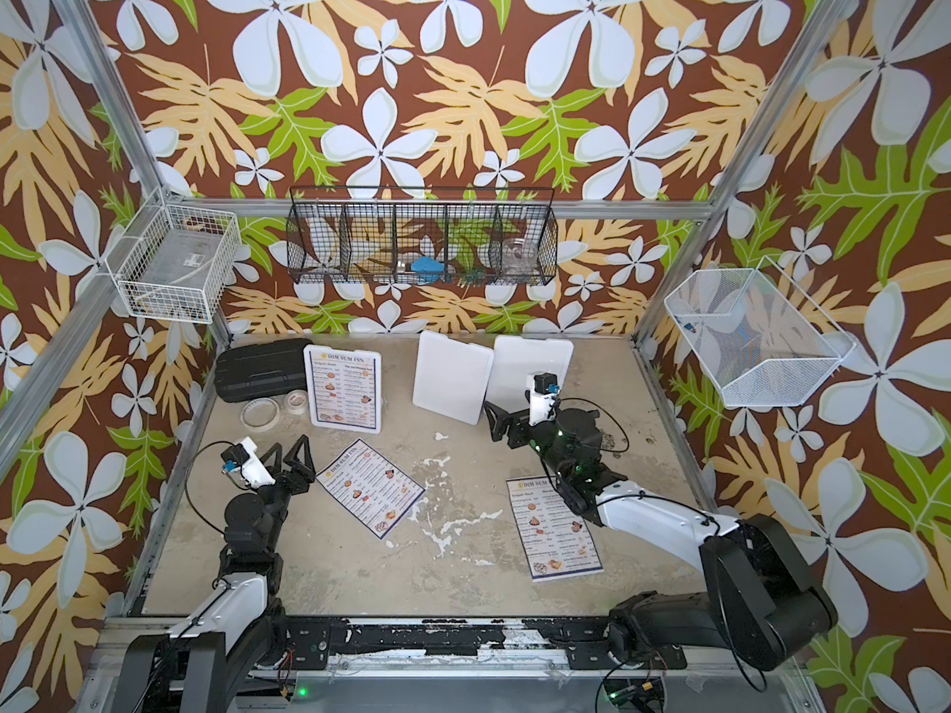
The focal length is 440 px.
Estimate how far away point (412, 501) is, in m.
0.924
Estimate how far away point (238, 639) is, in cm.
54.6
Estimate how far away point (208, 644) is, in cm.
44.0
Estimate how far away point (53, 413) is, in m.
0.671
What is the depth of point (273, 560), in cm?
67.6
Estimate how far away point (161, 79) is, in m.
0.781
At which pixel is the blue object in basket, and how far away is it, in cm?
(427, 269), 95.8 cm
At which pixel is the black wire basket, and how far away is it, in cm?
(364, 234), 101.1 cm
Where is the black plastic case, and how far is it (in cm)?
(245, 372), 106.8 cm
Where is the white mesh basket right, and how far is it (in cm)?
(758, 339), 84.1 cm
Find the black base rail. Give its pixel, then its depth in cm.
(304, 643), 75.1 cm
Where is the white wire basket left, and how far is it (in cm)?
(173, 262), 86.3 cm
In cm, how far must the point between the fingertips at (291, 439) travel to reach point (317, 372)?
18.3
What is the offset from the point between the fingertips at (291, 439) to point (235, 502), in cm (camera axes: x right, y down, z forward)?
-3.5, 6.8, -18.0
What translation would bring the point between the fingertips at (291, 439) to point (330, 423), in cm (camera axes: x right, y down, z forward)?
3.7, -1.2, 20.0
